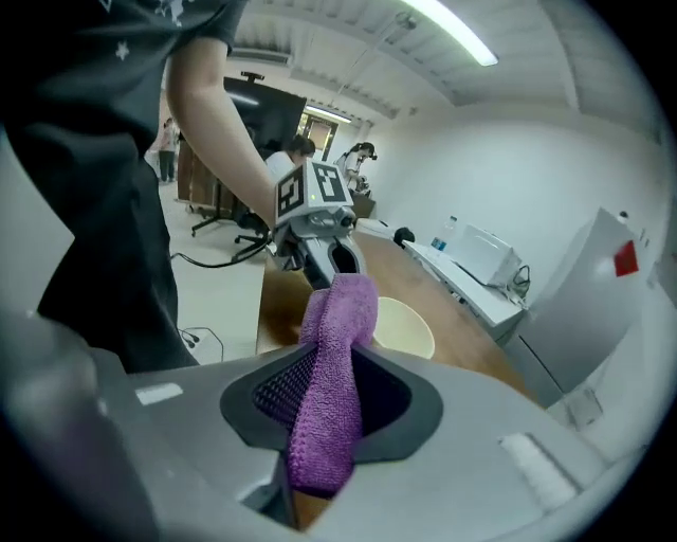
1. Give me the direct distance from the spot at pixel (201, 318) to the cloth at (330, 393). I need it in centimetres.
115.7 centimetres
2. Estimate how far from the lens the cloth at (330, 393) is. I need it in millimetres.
87 millimetres
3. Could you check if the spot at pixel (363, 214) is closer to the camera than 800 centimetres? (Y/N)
Y
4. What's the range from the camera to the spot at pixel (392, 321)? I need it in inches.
6.7 inches
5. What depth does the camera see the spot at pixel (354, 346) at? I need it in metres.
0.100 metres
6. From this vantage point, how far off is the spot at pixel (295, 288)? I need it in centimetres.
28.2 centimetres
